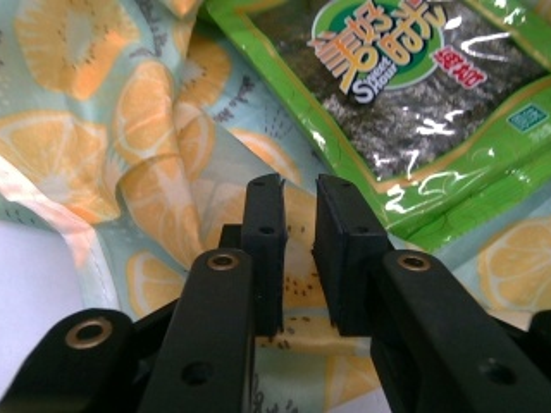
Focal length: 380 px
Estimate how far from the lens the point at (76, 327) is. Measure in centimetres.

6.1 centimetres

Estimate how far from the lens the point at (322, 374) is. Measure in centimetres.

8.5 centimetres

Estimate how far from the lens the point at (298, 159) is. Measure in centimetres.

14.4 centimetres

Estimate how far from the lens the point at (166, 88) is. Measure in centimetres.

12.3 centimetres

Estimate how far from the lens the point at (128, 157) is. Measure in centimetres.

11.6 centimetres

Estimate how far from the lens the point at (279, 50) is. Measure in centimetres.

13.8 centimetres

